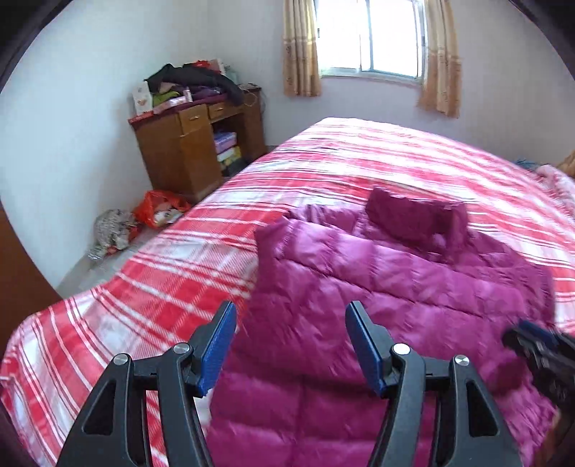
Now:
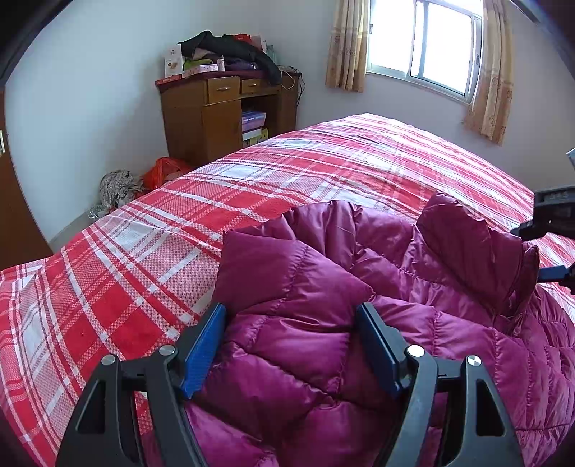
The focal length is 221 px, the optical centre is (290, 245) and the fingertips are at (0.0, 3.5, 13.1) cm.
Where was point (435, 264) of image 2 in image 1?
[376, 230]
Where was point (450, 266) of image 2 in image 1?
[386, 228]
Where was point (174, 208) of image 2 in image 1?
[205, 229]
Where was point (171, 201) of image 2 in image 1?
[201, 225]
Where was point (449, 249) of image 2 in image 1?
[383, 219]
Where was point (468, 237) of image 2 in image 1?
[394, 209]
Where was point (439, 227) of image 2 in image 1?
[377, 207]
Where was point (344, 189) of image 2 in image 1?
[314, 196]
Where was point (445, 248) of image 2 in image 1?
[382, 219]
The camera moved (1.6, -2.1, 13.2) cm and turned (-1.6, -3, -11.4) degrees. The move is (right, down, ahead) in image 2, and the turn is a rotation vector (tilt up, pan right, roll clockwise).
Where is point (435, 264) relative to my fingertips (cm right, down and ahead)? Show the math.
Same point in image 1: (376, 230)
Lens distortion: too large to triangulate
Estimated depth: about 15.9 cm
Right of the camera: about 12.4 cm
Down from the camera: about 1.7 cm
From the fingertips = (right, down, depth) - fingertips = (12.4, 1.7, 15.9) - (0.0, 3.5, 13.1) = (12.4, -1.8, 2.8) cm
Between the fingers? no
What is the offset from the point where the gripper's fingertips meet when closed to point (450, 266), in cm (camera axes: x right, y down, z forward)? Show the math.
Same point in image 1: (386, 228)
Lens distortion: too large to triangulate
Estimated depth: about 15.7 cm
Right of the camera: about 14.0 cm
Down from the camera: about 1.8 cm
From the fingertips = (right, down, depth) - fingertips = (14.0, 1.8, 15.7) - (0.0, 3.5, 13.1) = (14.0, -1.7, 2.6) cm
Between the fingers? no
